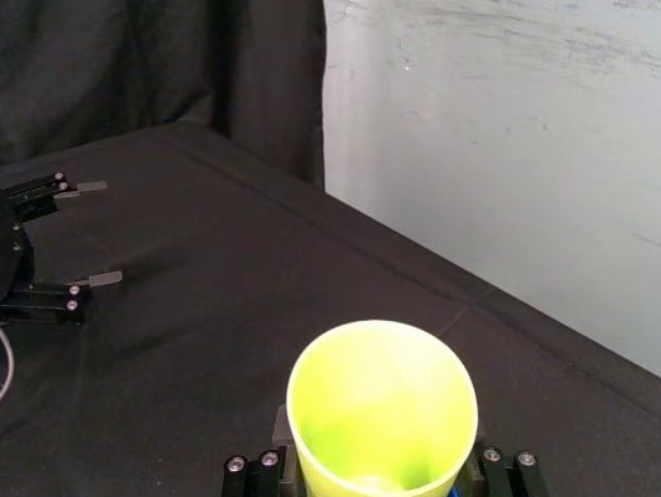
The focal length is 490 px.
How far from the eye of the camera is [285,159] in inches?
32.66

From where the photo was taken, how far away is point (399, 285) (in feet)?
1.436

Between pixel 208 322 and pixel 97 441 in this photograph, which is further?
pixel 208 322

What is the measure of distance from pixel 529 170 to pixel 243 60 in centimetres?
46.8

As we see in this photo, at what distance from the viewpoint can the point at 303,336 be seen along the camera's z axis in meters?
0.391

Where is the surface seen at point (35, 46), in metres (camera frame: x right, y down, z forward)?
(-0.366, -0.250, 0.619)

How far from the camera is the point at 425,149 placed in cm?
78.9

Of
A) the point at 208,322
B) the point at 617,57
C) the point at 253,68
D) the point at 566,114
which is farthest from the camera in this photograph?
the point at 253,68

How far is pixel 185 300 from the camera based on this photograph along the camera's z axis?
0.430 metres

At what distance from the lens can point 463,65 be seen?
0.675 meters

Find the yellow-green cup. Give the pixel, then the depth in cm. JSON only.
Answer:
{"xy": [379, 417], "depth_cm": 17.8}

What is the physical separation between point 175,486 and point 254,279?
0.655 ft

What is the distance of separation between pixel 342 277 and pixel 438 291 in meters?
0.089

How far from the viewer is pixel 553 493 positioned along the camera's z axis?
27.6 centimetres

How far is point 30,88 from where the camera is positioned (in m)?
0.641

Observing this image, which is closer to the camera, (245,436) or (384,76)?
(245,436)

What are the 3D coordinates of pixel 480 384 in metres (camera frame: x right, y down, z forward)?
(0.108, 0.098, 0.343)

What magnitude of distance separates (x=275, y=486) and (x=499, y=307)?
307 millimetres
